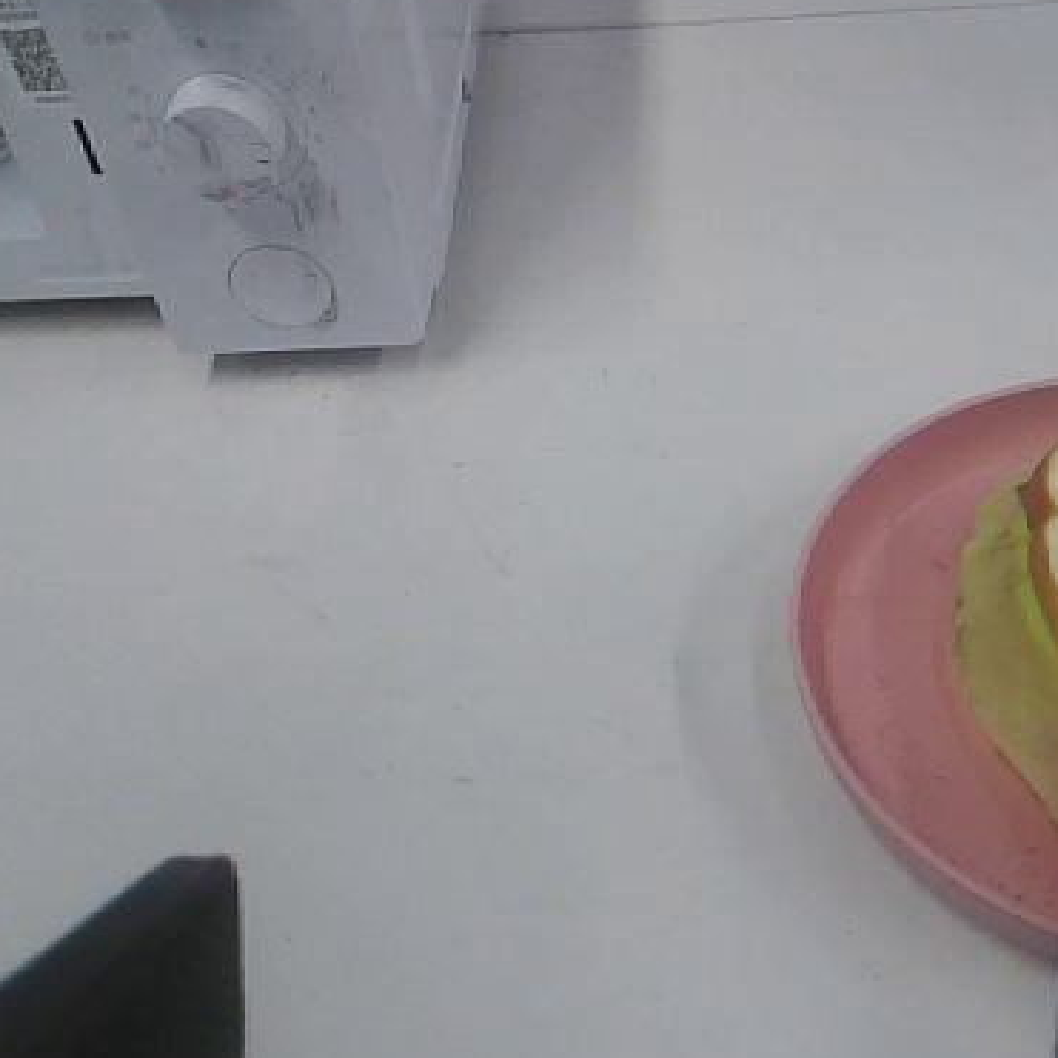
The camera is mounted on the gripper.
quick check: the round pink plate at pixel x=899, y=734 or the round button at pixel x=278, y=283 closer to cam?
The round pink plate.
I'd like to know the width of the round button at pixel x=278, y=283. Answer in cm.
Approximately 3.6 cm.
